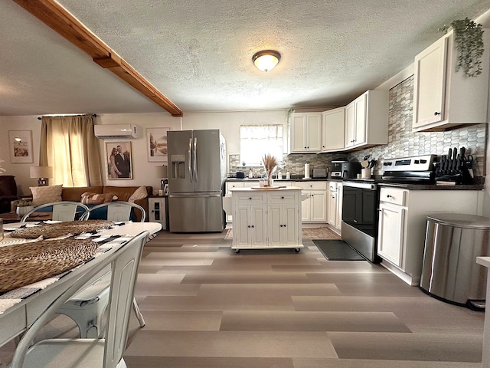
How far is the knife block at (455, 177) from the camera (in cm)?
196.3
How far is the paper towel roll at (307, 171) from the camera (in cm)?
432.0
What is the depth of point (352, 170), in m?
3.713
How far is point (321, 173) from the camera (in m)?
4.324
